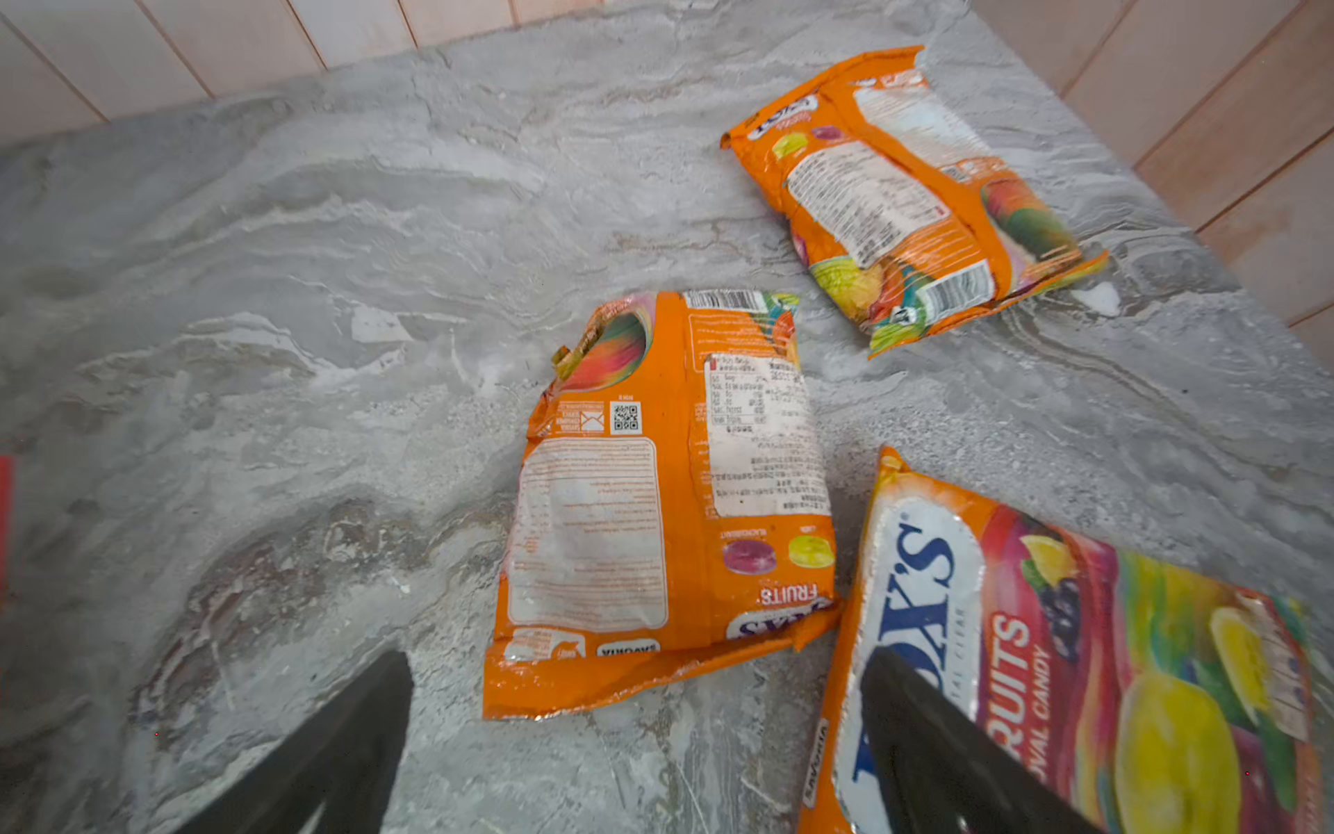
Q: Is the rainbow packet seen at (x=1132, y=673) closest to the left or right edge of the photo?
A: right
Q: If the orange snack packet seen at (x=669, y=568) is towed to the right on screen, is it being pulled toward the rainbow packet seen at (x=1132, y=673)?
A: yes
